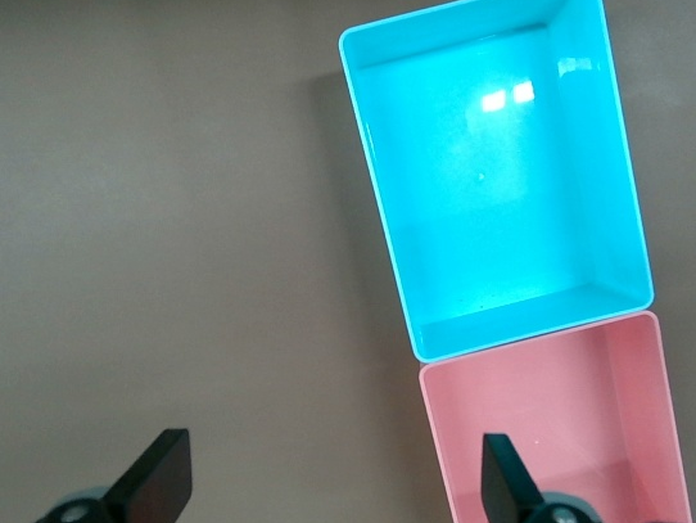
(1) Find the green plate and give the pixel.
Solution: Not in this picture
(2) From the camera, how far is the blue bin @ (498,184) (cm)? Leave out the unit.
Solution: 55.8
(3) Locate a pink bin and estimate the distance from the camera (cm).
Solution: (524,402), 58.7 cm
